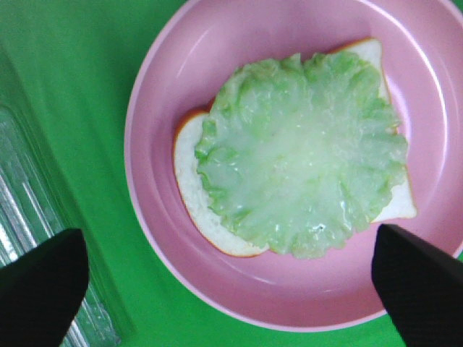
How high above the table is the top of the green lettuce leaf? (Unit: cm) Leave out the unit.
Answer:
2.9
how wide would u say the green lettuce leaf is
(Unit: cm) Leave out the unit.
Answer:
11.7
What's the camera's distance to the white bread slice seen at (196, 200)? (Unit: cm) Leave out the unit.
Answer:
20.8
